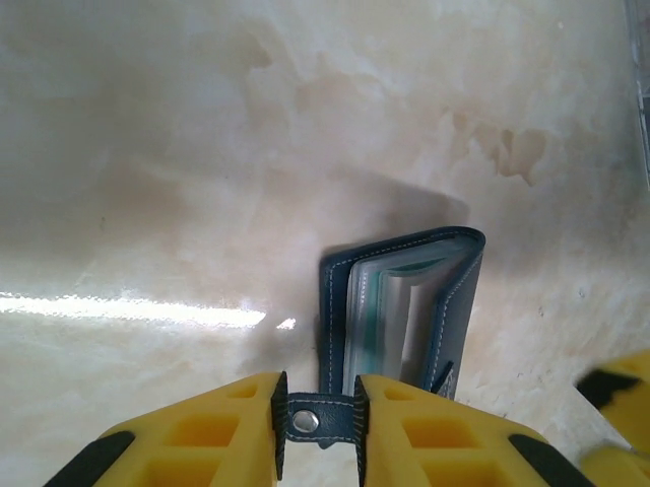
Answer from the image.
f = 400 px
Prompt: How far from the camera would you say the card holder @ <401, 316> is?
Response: Roughly 147 mm.

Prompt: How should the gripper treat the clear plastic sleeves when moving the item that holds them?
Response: gently, without bending or creasing them

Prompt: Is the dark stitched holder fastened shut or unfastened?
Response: It is unfastened and partly open, with its inner sleeves showing.

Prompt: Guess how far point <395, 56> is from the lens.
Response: Roughly 143 mm.

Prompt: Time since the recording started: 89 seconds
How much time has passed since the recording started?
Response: 89 seconds have passed since the recording started.

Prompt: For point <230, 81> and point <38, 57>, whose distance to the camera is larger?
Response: Point <230, 81>.

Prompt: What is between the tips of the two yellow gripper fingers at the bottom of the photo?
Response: a dark strap with a metal snap

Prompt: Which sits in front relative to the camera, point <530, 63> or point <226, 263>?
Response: Point <226, 263>.

